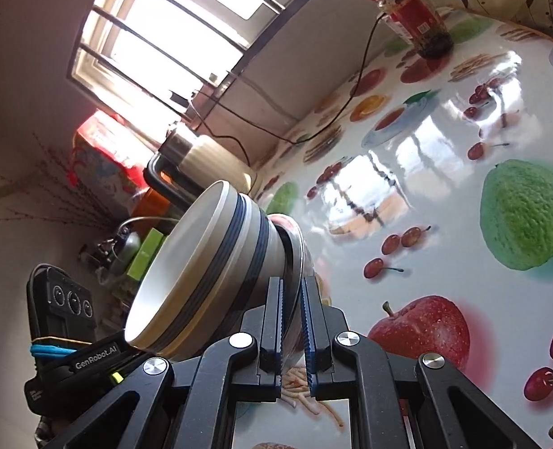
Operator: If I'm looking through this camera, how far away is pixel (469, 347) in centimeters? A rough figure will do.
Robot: 12 centimeters
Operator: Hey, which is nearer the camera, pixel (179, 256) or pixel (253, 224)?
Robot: pixel (253, 224)
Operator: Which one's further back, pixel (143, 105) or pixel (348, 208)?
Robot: pixel (143, 105)
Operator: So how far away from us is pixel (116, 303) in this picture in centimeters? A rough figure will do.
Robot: 107 centimeters
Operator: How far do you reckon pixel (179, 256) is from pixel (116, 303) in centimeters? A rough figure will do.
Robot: 114 centimeters
